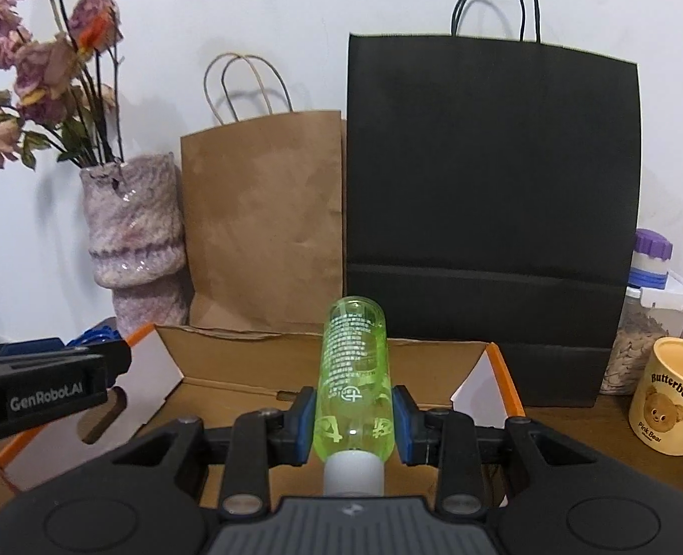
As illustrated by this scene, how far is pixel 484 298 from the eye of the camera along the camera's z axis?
11.90 inches

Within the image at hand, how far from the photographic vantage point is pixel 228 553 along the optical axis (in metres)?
0.041

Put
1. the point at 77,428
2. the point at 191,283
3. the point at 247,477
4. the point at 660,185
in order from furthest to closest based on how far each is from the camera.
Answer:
the point at 191,283 > the point at 660,185 > the point at 77,428 > the point at 247,477

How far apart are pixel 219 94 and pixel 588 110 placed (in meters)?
0.410

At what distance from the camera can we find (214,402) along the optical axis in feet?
1.109

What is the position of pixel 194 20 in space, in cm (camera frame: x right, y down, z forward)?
(-20.0, -35.2, 38.7)

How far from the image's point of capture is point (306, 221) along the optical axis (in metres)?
0.371

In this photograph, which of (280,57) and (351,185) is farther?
(280,57)

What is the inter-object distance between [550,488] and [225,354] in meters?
0.336

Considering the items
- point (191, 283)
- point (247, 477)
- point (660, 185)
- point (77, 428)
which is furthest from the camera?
point (191, 283)

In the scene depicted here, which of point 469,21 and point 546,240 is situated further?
point 469,21

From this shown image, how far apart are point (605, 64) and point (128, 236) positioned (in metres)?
0.502

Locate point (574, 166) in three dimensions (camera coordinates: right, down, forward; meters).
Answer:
(0.186, -0.094, 0.249)

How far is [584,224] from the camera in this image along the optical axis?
25.9cm

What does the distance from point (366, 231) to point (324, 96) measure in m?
0.191

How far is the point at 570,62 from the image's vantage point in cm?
22.4

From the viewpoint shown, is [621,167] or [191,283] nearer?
[621,167]

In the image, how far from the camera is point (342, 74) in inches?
14.86

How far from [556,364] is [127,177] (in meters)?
0.484

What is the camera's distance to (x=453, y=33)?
0.317m

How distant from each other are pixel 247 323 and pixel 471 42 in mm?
365

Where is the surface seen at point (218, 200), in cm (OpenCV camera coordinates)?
(-14.0, -8.9, 40.2)

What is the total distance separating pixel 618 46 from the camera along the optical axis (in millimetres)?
278
